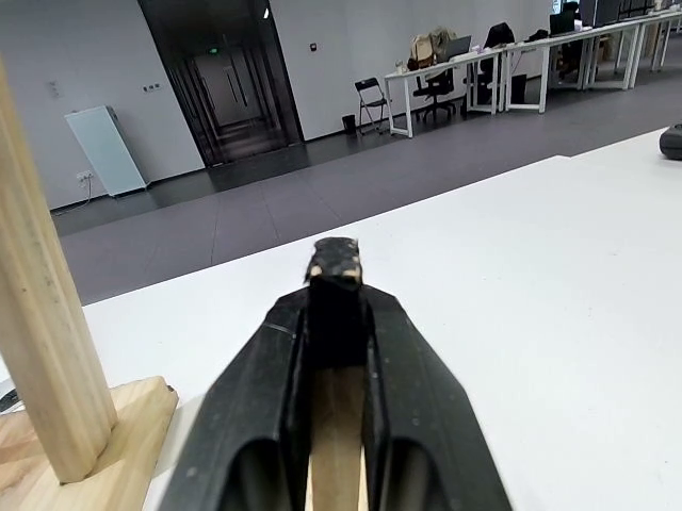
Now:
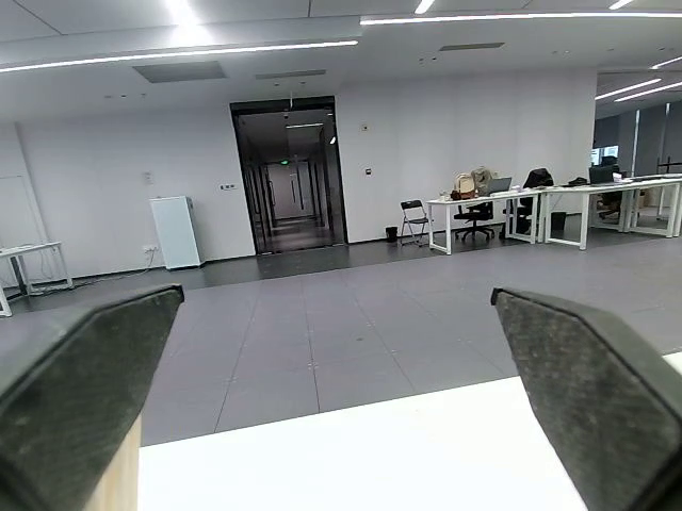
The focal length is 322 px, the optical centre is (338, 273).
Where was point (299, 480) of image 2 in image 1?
[267, 286]
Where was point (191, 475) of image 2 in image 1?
[158, 304]
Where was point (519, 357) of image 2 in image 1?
on the gripper
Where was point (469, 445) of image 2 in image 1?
[427, 233]
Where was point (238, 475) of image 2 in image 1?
[205, 294]
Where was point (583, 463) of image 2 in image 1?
on the gripper
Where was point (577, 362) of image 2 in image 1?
on the gripper
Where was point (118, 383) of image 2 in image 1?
on the gripper
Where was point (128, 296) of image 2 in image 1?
on the gripper
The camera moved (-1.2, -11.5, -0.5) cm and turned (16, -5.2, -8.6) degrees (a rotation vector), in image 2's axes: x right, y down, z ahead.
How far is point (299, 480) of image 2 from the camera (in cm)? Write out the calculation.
Match in image 1: (267, 286)
Lens distortion: small
Corrected for the turn = (267, 286) rotated by (-16, 5.2, 8.6) degrees = (287, 369)
Disparity in y = 369 - 480 = -111 px
Pixels from centre = 369 - 273 = 96 px
Depth = (focal length * move down - pixels from centre * move ahead) / disparity = (322 * (-11.5) - 96 * (-0.5)) / (-111) = (-3703 - (-48)) / (-111) = -3655 / (-111) = 32.9 cm
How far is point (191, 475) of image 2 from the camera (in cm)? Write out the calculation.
Match in image 1: (158, 304)
Lens distortion: small
Corrected for the turn = (158, 304) rotated by (-16, 5.2, 8.6) degrees = (177, 369)
Disparity in y = 369 - 475 = -106 px
Pixels from centre = 369 - 273 = 96 px
Depth = (focal length * move down - pixels from centre * move ahead) / disparity = (322 * (-11.5) - 96 * (-0.5)) / (-106) = (-3703 - (-48)) / (-106) = -3655 / (-106) = 34.5 cm
